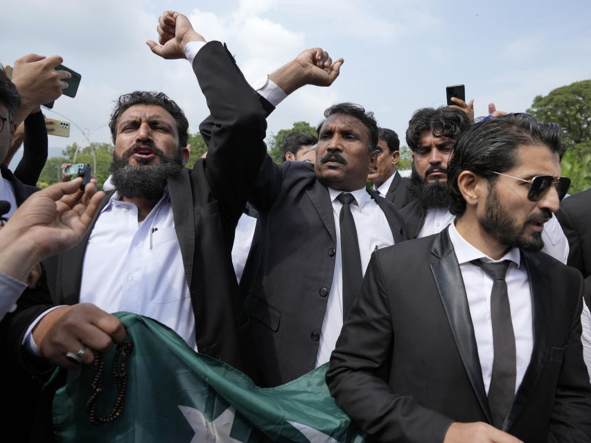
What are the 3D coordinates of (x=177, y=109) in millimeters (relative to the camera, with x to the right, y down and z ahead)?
(-845, -802, 3062)

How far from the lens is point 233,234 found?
267 centimetres

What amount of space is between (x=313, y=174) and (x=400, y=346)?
1.72 m

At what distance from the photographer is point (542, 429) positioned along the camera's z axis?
1.84 m

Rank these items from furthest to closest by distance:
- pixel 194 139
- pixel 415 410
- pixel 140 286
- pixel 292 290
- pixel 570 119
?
pixel 194 139 → pixel 570 119 → pixel 292 290 → pixel 140 286 → pixel 415 410

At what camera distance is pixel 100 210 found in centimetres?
257

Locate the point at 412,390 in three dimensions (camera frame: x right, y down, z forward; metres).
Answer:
(0.51, 0.73, 1.87)

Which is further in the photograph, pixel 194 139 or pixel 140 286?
pixel 194 139

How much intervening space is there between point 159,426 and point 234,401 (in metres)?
0.32

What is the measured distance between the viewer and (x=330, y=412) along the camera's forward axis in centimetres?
193

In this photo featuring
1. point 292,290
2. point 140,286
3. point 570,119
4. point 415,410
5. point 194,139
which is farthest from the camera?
point 194,139

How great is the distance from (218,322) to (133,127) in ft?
4.76

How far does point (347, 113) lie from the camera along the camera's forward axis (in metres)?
3.54

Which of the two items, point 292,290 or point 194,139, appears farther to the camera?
point 194,139

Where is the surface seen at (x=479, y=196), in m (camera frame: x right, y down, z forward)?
(0.90, -0.12, 2.13)

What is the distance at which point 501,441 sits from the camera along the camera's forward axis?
1.56 m

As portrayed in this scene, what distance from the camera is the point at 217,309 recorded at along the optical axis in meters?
2.22

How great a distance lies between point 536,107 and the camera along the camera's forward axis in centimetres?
4427

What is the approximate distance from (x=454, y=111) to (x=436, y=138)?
280 millimetres

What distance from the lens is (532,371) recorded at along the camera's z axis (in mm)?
1816

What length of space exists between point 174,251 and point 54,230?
91 centimetres

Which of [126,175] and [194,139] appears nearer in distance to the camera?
[126,175]

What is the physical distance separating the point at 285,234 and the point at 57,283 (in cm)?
136
